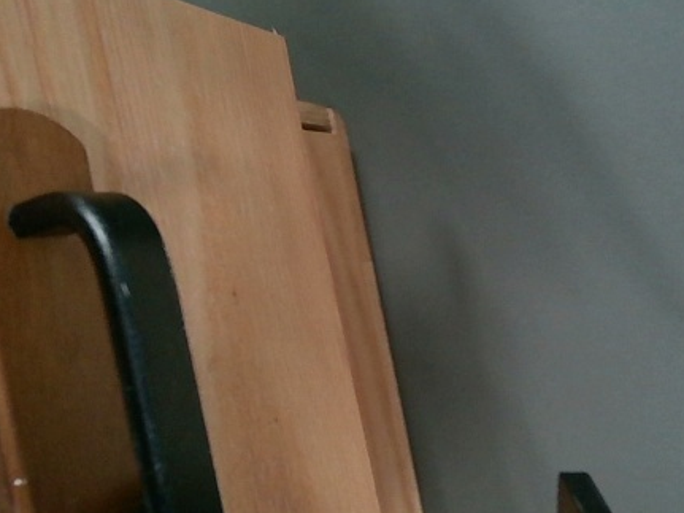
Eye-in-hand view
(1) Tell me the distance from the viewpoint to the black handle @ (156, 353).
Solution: 0.117 m, roughly.
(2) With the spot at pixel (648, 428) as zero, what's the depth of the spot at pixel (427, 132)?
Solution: The gap is 0.060 m.
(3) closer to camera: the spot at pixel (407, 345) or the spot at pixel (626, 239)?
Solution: The spot at pixel (626, 239) is in front.
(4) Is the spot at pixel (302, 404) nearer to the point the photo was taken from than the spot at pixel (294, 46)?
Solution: yes
